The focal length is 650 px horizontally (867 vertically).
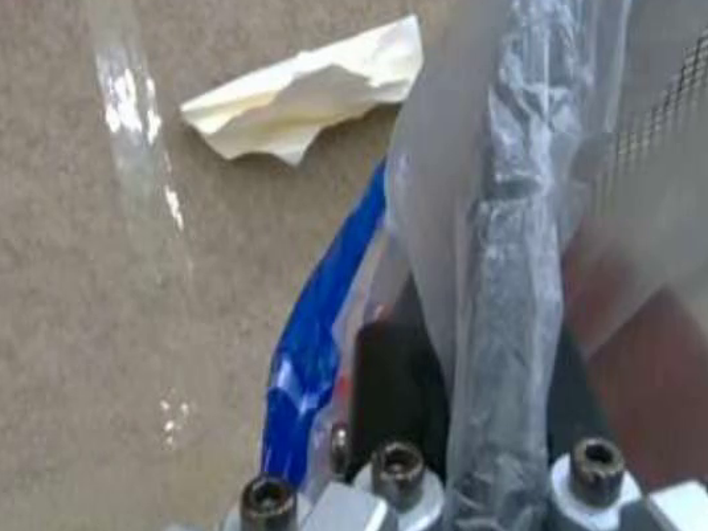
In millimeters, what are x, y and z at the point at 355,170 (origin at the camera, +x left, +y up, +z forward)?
(-3, 65, 596)

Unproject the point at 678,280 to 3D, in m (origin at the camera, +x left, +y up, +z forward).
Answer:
(-0.098, -0.003, 0.188)

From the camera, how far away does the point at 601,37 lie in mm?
112

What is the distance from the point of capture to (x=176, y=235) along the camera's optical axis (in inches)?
20.45

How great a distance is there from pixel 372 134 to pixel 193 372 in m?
0.25

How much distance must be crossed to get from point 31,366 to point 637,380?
398 millimetres

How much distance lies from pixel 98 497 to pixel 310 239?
224 mm

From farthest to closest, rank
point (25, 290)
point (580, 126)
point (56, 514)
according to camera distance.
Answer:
point (25, 290)
point (56, 514)
point (580, 126)

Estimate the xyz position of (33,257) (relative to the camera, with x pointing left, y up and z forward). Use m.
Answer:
(0.229, 0.004, 0.479)

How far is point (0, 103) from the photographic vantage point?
518 mm

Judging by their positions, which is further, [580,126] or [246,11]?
[246,11]

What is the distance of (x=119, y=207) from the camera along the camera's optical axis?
0.51 m

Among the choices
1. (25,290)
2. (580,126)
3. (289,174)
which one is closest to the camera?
(580,126)

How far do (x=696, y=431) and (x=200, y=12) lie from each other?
1.731 ft

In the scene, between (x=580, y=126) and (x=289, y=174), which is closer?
(x=580, y=126)

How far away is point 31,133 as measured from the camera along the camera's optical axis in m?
0.52

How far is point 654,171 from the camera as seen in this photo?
0.17m

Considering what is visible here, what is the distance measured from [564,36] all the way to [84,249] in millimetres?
452

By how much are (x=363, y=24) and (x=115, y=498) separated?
42.1cm

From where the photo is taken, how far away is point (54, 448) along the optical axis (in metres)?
0.43

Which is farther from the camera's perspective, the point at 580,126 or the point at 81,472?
the point at 81,472

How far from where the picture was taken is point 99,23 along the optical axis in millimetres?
574

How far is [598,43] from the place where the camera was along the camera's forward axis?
0.367 ft
